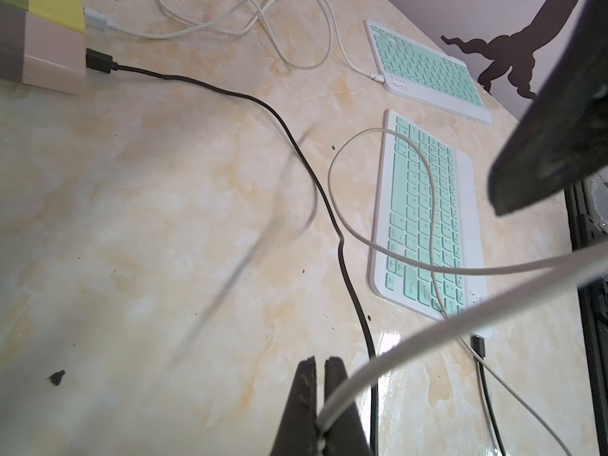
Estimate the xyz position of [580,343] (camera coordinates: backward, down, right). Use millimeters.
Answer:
(-365, 139, 358)

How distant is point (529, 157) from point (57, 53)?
11.06 inches

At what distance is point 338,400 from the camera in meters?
0.07

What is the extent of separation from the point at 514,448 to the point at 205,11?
1.673 ft

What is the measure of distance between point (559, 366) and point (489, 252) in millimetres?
138

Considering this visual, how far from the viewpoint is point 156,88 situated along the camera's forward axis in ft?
0.83

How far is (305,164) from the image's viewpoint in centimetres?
29.0

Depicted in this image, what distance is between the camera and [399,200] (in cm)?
32.4

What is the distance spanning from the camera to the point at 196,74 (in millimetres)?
279

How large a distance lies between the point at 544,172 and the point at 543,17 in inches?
27.74

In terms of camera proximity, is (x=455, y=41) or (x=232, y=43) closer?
(x=232, y=43)

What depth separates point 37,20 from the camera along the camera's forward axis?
20.0 cm

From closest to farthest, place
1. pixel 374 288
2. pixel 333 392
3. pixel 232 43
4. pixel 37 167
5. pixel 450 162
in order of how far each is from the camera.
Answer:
1. pixel 333 392
2. pixel 37 167
3. pixel 374 288
4. pixel 232 43
5. pixel 450 162

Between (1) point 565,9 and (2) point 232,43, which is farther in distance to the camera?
(1) point 565,9

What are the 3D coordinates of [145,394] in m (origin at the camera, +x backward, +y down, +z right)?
(-0.174, 0.088, -0.089)

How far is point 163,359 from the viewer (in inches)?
7.20

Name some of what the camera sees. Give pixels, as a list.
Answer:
- white cable (526, 288)

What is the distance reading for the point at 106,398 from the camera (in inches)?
6.54
